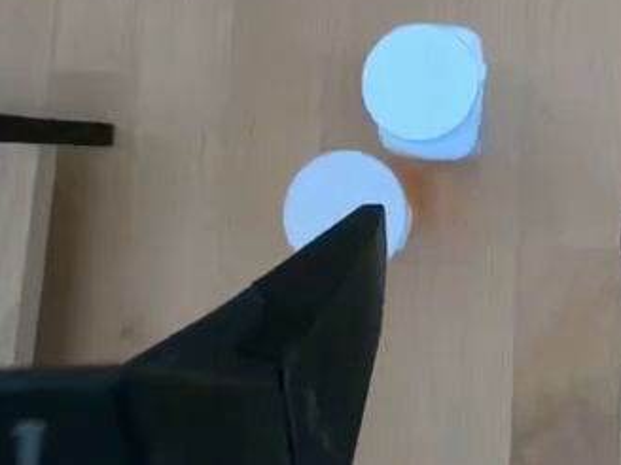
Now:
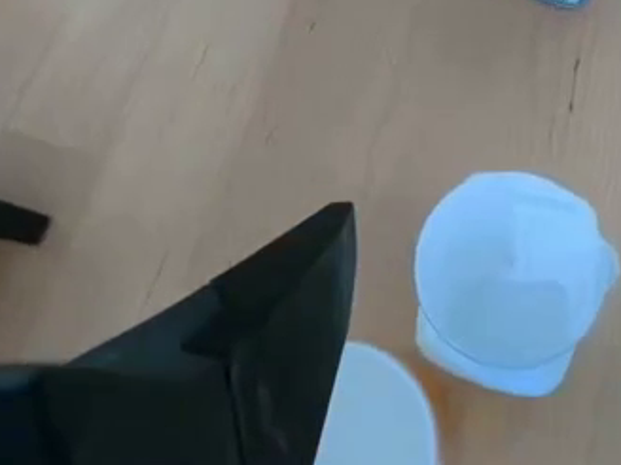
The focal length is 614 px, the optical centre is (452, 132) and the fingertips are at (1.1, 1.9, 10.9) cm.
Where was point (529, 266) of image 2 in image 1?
[432, 83]
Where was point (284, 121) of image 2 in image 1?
[258, 18]
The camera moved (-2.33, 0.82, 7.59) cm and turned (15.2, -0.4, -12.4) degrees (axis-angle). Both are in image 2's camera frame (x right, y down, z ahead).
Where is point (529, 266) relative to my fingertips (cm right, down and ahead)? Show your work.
In image 1: (432, 83)
Lens distortion: small
Corrected for the turn = (432, 83) rotated by (-15.2, 0.4, 12.4) degrees = (429, 243)
Parallax in x = 429 - 529 = -100 px
Pixels from centre = 429 - 452 = -23 px
Depth = (focal length · move right - pixels from centre · move ahead) / parallax = (614 · (-2.33) - (-23) · 7.59) / (-100) = (-1430.62 - (-174.57)) / (-100) = -1256.05 / (-100) = 12.6 cm
Right of the camera = (x - centre x) · depth / focal length = (529 - 452) · 12.6 / 614 = 1.6 cm
Down from the camera = (y - centre y) · depth / focal length = (266 - 132) · 12.6 / 614 = 2.7 cm
Offset = (right, down, depth) - fingertips = (1.6, 2.7, 12.6) - (1.1, 1.9, 10.9) = (0.5, 0.8, 1.7) cm
Would the fingertips close on that exact spot? maybe
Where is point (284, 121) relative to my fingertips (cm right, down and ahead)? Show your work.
In image 1: (258, 18)
Lens distortion: small, but the parallax is too slight for a reliable depth
Depth by eye ≈ 22.6 cm
Right of the camera = (x - centre x) · depth / focal length = (284 - 452) · 22.6 / 614 = -6.2 cm
Down from the camera = (y - centre y) · depth / focal length = (121 - 132) · 22.6 / 614 = -0.4 cm
Offset = (right, down, depth) - fingertips = (-6.2, -0.4, 22.6) - (1.1, 1.9, 10.9) = (-7.3, -2.3, 11.7) cm
Would the fingertips close on that exact spot? no
